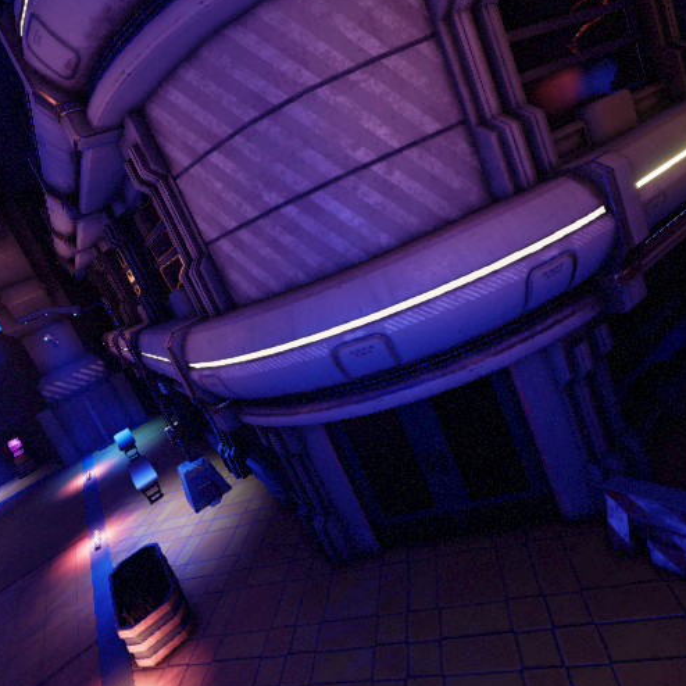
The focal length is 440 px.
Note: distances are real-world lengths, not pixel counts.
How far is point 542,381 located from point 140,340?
8319mm

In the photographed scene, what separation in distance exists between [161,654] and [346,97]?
860 cm

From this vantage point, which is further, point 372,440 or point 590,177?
point 372,440

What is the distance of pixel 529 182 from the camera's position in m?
5.32

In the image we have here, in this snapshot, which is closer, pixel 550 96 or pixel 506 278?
pixel 506 278

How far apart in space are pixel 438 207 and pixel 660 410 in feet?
17.5

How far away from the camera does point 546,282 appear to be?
4785 mm

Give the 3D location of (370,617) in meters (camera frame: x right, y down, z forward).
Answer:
(0.35, 3.90, 6.58)

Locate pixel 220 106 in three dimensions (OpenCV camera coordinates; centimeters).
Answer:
(-148, -283, 507)

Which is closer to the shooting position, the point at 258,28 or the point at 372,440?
the point at 258,28

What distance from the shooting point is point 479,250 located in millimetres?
4570

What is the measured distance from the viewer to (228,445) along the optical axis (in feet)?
38.5

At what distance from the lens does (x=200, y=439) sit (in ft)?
52.2

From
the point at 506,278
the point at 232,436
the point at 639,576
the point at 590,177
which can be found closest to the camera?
the point at 506,278

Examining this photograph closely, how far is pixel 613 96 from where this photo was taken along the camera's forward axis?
22.1 feet

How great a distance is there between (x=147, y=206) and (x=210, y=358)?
4734 mm

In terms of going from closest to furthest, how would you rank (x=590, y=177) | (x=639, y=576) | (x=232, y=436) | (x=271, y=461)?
1. (x=590, y=177)
2. (x=639, y=576)
3. (x=271, y=461)
4. (x=232, y=436)

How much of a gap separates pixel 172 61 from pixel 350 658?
7.83 metres

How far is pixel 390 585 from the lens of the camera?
696 centimetres

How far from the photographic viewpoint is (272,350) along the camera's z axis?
5139 millimetres

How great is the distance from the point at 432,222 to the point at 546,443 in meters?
3.51

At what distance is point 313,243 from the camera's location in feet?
17.7

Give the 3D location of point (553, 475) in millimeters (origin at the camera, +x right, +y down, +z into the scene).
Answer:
(2933, 1858, 6681)
